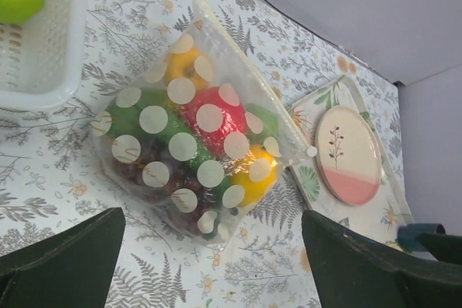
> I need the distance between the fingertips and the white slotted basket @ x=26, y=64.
It's 12 in.
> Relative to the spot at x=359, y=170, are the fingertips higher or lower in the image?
In the image, the fingertips appear lower than the spot at x=359, y=170.
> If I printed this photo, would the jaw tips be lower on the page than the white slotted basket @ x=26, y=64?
Yes.
